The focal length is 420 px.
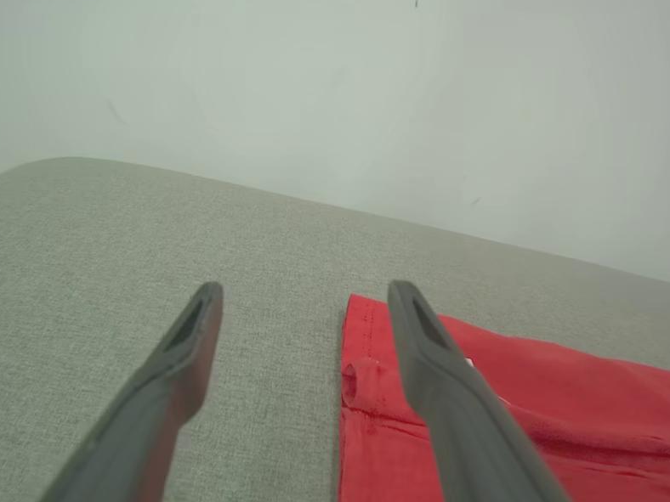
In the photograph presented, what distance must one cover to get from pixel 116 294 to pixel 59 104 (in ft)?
1.599

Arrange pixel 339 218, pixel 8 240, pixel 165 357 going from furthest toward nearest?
pixel 339 218, pixel 8 240, pixel 165 357

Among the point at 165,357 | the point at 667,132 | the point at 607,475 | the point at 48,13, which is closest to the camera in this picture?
the point at 165,357

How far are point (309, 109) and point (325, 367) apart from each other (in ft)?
1.517

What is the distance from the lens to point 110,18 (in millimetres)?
546

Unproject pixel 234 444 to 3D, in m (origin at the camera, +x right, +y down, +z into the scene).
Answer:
(-0.050, 0.097, 0.196)

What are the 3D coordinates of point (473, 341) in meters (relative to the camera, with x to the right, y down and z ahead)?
(0.094, 0.062, 0.284)

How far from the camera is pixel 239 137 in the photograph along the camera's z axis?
630mm

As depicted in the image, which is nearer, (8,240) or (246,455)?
(246,455)

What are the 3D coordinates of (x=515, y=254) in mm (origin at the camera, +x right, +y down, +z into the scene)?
(208, 5, 492)

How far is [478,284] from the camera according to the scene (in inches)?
15.32

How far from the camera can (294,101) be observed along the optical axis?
0.613 metres

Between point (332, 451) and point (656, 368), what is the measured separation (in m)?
0.267

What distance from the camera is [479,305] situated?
357 mm

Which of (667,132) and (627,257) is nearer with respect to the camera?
(667,132)

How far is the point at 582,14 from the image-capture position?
577 mm

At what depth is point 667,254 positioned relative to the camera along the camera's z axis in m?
0.749

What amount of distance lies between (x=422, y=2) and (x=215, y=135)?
33.4 centimetres

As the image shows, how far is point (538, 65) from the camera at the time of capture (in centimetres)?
60.5

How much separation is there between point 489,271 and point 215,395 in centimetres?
30.9

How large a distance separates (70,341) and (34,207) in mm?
184

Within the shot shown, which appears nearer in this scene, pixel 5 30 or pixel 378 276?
pixel 378 276

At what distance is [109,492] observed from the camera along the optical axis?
54mm
